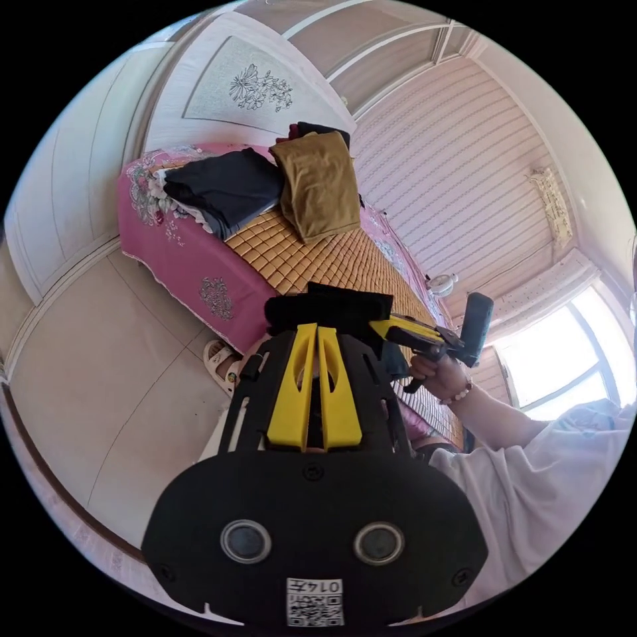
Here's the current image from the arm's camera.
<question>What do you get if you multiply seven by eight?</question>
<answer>Seven times eight is fifty-six.</answer>
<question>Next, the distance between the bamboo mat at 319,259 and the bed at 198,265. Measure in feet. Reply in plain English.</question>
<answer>My estimate is 1.1 feet.</answer>
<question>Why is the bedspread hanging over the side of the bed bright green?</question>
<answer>It isn't green; the bedspread is pink with a floral pattern.</answer>
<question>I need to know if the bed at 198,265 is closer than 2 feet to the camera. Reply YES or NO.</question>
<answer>YES.</answer>
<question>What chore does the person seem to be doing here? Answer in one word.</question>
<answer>Folding</answer>
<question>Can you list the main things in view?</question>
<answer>Bed, folded clothes, woven mat, grippers, sandals, window, person's arm</answer>
